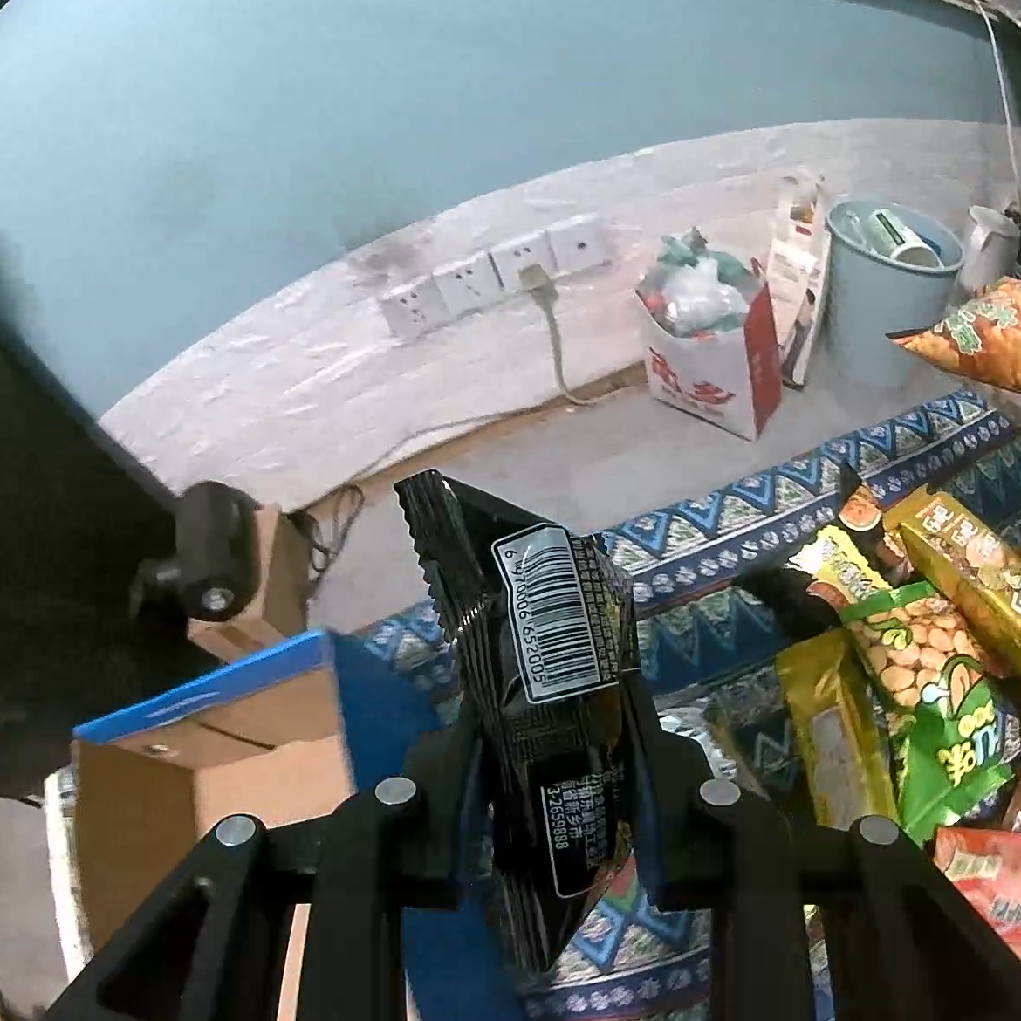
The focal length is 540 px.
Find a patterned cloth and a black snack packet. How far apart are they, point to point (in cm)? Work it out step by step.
Patterned cloth: at (970, 449), depth ≈ 29.2 cm
Black snack packet: at (534, 603), depth ≈ 9.8 cm
Difference in the image plane ≈ 31.3 cm
Depth difference = 29.2 - 9.8 = 19.4 cm
Distance = sqrt(difference in the image plane^2 + depth difference^2) = sqrt(31.3^2 + 19.4^2) = 36.8 cm
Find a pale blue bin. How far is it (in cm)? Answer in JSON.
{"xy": [878, 296], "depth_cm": 63.3}
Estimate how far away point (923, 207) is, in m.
0.70
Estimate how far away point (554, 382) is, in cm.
87.9
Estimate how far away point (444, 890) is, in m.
0.06
